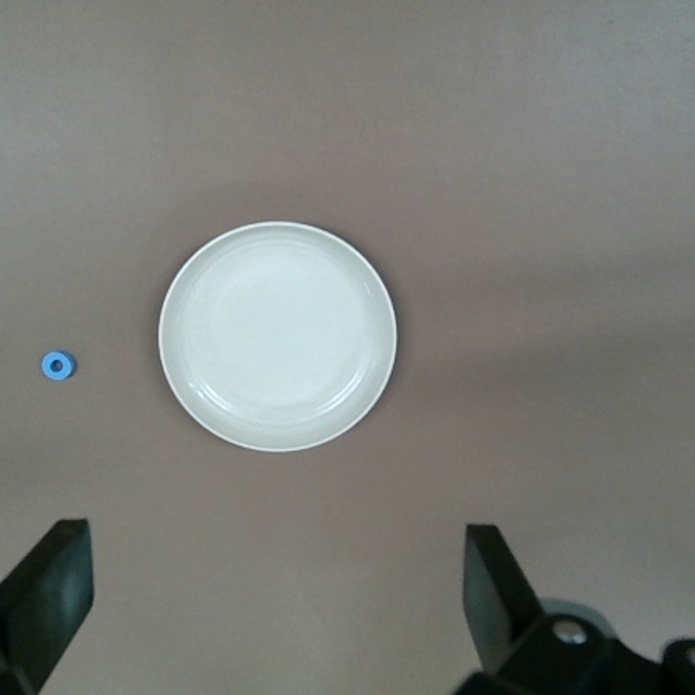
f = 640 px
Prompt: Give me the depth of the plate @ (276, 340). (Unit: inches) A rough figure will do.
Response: The plate sits about 22 inches away.

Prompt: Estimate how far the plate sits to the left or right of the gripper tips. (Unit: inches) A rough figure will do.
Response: Should be 1 inch left.

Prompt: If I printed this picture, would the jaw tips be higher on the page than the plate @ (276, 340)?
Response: No.

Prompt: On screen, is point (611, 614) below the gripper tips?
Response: Yes.

